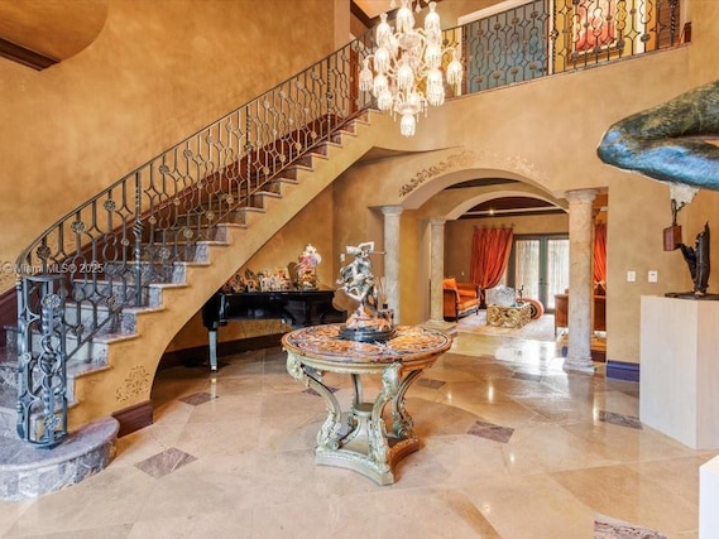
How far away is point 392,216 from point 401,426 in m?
3.99

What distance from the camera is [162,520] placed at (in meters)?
1.91

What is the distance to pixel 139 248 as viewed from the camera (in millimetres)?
3087

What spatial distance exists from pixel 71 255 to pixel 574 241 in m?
5.32

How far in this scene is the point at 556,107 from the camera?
4774mm

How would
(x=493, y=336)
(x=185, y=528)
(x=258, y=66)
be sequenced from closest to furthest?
1. (x=185, y=528)
2. (x=258, y=66)
3. (x=493, y=336)

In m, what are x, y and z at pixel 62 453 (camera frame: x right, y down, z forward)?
(-1.68, 1.04, 2.19)

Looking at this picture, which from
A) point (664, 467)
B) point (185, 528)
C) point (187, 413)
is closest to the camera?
point (185, 528)

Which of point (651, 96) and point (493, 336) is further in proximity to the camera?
point (493, 336)

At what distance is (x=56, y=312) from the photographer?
2.32 meters

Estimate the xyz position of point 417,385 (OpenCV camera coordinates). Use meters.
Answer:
(0.59, 1.18, 4.05)

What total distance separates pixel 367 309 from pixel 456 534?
4.25ft

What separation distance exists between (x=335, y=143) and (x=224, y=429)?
338cm

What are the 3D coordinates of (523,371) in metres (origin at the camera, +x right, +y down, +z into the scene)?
(1.90, 1.19, 4.65)

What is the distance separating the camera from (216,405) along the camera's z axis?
3459 millimetres

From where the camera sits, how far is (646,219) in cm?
437

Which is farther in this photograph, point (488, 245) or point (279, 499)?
point (488, 245)

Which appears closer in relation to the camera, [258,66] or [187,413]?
[187,413]

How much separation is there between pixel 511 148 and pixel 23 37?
195 inches

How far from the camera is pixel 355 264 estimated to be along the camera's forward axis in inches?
103

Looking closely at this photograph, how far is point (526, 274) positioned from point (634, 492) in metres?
10.1

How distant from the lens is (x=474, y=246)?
483 inches

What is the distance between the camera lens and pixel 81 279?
11.6 ft
